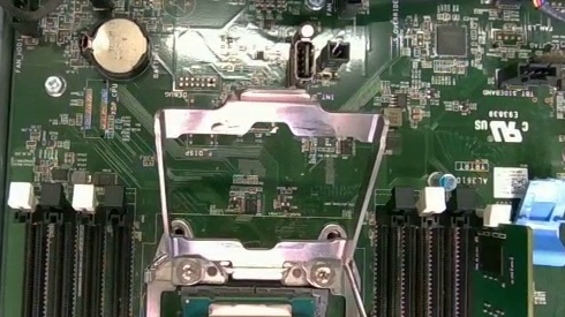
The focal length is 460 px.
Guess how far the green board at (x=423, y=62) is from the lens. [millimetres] The depth is 170 mm.
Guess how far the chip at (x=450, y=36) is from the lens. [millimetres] The depth is 170 mm.
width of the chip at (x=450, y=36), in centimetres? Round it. About 1 cm across.
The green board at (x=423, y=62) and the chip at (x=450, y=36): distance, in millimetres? approx 14 mm
